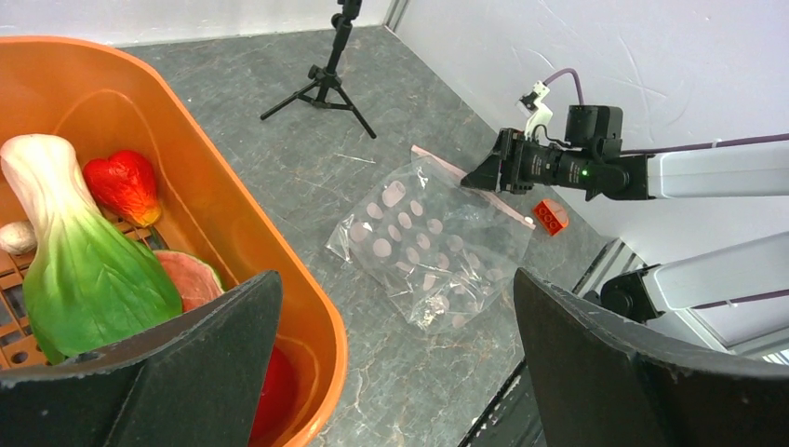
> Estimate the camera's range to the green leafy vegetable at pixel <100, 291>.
The green leafy vegetable at pixel <100, 291> lies at roughly 11.9 inches from the camera.
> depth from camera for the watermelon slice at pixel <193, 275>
Along the camera's viewing axis, the watermelon slice at pixel <193, 275> is 14.7 inches out.
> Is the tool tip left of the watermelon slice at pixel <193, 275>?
No
